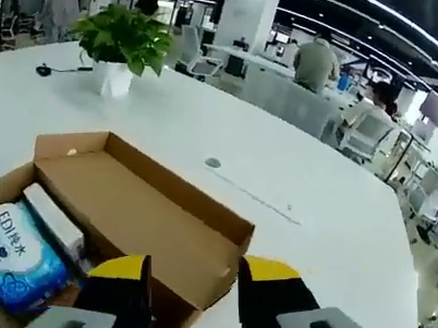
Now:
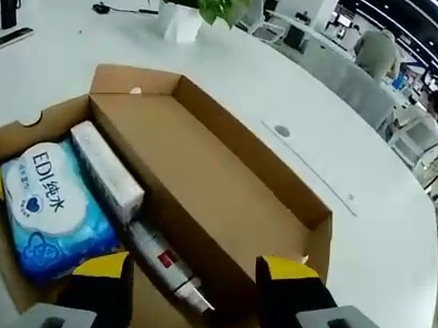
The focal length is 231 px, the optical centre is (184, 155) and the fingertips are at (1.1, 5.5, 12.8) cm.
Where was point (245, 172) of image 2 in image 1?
[171, 206]
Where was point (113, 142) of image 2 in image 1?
[57, 198]
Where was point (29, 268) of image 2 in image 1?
[6, 301]
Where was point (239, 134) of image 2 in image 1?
[159, 174]
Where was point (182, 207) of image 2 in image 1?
[112, 243]
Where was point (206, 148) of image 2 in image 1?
[133, 192]
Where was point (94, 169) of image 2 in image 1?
[44, 221]
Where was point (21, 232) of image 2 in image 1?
out of view
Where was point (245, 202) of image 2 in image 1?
[172, 231]
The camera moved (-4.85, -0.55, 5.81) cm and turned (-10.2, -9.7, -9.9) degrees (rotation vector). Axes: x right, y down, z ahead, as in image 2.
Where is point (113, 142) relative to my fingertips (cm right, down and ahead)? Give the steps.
In image 1: (57, 198)
Lens distortion: too large to triangulate
Depth ≈ 23.4 cm
Right of the camera ≈ -7.5 cm
Down from the camera ≈ -1.4 cm
Offset = (right, down, depth) - fingertips = (-7.5, -1.4, 23.4) - (1.1, 5.5, 12.8) = (-8.6, -6.9, 10.6) cm
Between the fingers? no
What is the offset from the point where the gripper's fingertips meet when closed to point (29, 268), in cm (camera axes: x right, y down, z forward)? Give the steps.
In image 1: (6, 301)
Lens distortion: too large to triangulate
Depth ≈ 14.7 cm
Right of the camera ≈ -13.3 cm
Down from the camera ≈ 9.8 cm
Offset = (right, down, depth) - fingertips = (-13.3, 9.8, 14.7) - (1.1, 5.5, 12.8) = (-14.4, 4.3, 1.9) cm
Between the fingers? no
